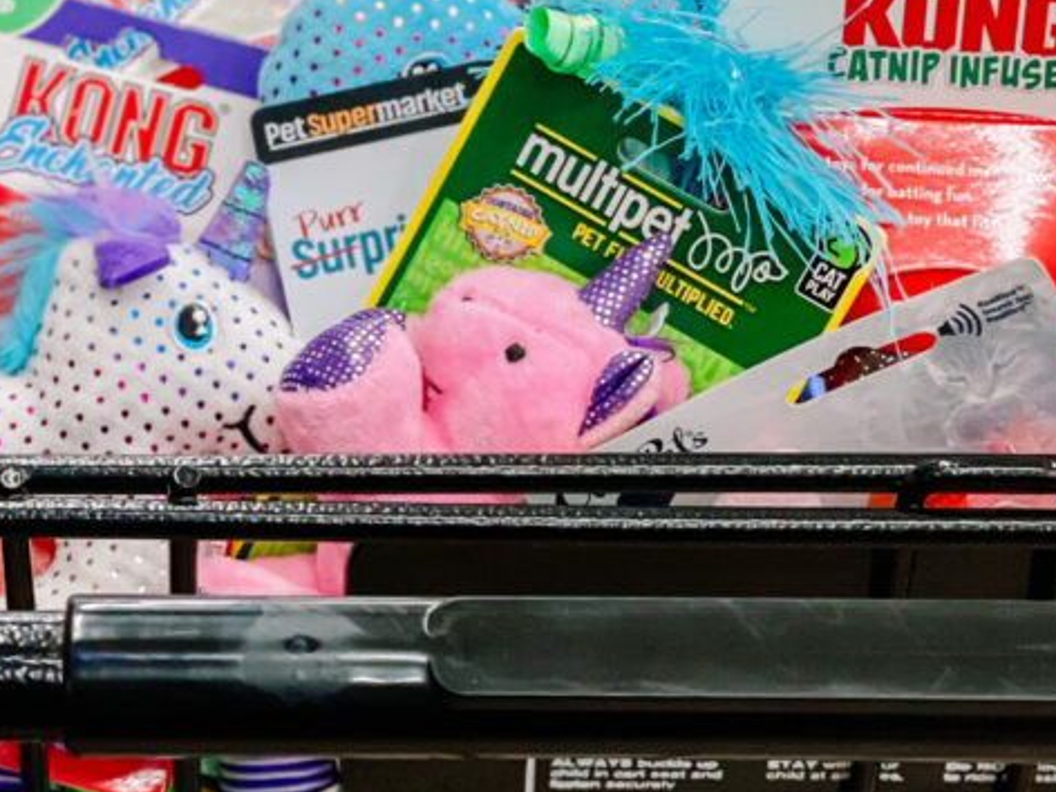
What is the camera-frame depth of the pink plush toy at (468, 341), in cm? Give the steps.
Opposite edges: (274, 426), (678, 356)
Real span across the view ≈ 11.0 cm
Span in the image = √((678 - 274)² + (426 - 356)²) = 410 px
Focal length ≈ 2390 px
Distance from the camera = focal length × real span / span in the image = 2390 × 11.0 / 410 = 64.1 cm
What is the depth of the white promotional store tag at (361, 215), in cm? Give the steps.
Opposite edges: (319, 95), (317, 335)
Real span across the view ≈ 7.2 cm
Span in the image = √((319 - 317)² + (335 - 95)²) = 240 px
Distance from the camera = focal length × real span / span in the image = 2390 × 7.2 / 240 = 71.7 cm
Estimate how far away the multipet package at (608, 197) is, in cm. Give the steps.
Opposite edges: (463, 115), (846, 313)
Real span across the view ≈ 12.5 cm
Span in the image = √((846 - 463)² + (313 - 115)²) = 431 px
Distance from the camera = focal length × real span / span in the image = 2390 × 12.5 / 431 = 69.3 cm
